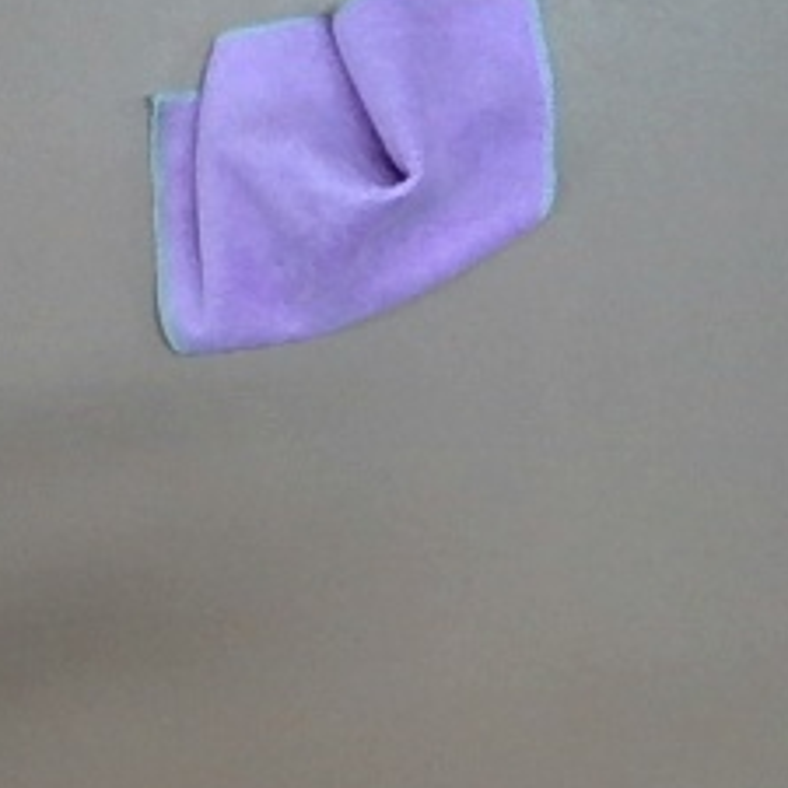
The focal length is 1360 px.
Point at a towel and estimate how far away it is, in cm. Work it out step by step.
Position in the image: (358, 152)
Edges: (157, 199), (551, 118)
Apparent size = √((551 − 157)² + (199 − 118)²) = 402 px
Physical size ≈ 17.6 cm
Depth = focal length × physical size ÷ apparent size = 1360 × 17.6 ÷ 402 = 59.5 cm
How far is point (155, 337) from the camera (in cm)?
61.3
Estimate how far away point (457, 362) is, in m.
0.614
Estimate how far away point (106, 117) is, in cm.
59.7
